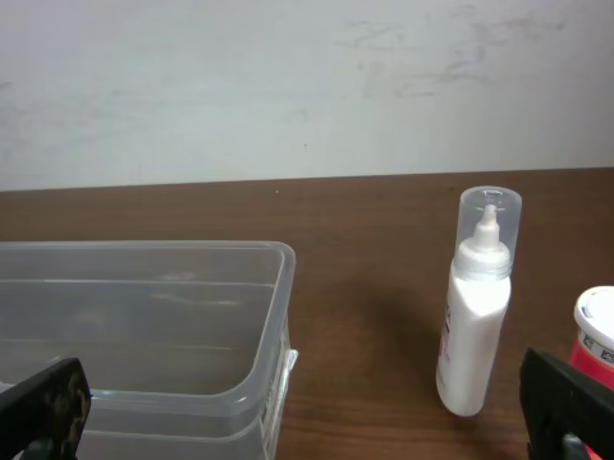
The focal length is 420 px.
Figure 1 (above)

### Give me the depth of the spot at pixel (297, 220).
Approx. 52.1 centimetres.

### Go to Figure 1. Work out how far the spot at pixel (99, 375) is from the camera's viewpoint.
Approx. 31.6 centimetres.

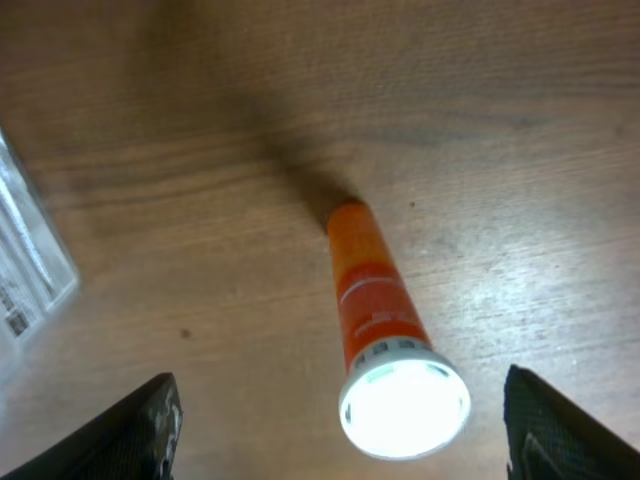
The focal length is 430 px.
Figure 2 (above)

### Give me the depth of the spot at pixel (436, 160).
Approx. 22.6 centimetres.

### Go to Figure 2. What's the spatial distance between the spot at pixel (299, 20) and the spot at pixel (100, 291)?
Approx. 18.2 centimetres.

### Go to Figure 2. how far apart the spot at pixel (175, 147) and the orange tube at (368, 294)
Approx. 13.2 centimetres.

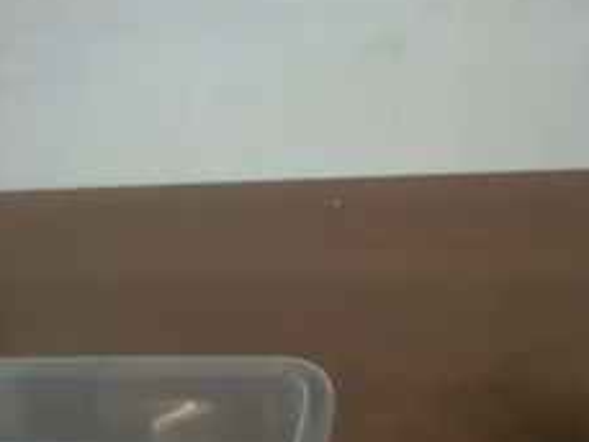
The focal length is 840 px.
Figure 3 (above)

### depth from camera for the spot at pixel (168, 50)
Approx. 62.4 centimetres.

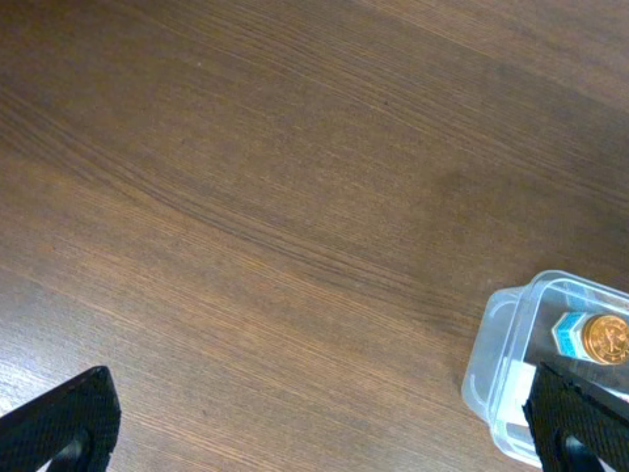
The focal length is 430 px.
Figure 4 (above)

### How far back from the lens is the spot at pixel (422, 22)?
Approx. 43.2 centimetres.

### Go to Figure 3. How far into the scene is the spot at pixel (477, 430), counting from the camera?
Approx. 36.5 centimetres.

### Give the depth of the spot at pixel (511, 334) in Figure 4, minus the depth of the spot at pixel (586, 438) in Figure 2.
23.3 centimetres.

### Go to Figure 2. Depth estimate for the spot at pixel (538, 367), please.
Approx. 28.2 centimetres.

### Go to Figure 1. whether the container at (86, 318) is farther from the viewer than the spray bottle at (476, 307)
Yes.

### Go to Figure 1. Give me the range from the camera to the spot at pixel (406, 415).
Approx. 27.3 centimetres.

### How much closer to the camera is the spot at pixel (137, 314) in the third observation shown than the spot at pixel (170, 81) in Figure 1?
7.5 centimetres.

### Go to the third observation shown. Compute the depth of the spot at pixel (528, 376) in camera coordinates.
Approx. 39.4 centimetres.

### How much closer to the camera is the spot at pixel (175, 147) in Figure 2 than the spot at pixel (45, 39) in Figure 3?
42.2 centimetres.

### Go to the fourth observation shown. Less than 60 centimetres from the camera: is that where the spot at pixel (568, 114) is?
Yes.

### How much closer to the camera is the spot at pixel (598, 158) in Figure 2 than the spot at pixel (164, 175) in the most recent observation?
17.6 centimetres.

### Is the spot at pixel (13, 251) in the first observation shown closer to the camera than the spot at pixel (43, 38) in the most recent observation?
Yes.

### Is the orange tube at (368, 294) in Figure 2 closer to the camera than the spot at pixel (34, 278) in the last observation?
Yes.

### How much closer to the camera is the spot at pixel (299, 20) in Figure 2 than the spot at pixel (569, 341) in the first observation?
12.3 centimetres.

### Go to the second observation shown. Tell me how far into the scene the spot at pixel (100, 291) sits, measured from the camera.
Approx. 24.9 centimetres.

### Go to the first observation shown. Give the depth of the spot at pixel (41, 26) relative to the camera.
Approx. 55.0 centimetres.

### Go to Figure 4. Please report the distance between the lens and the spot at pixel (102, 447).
Approx. 9.0 centimetres.

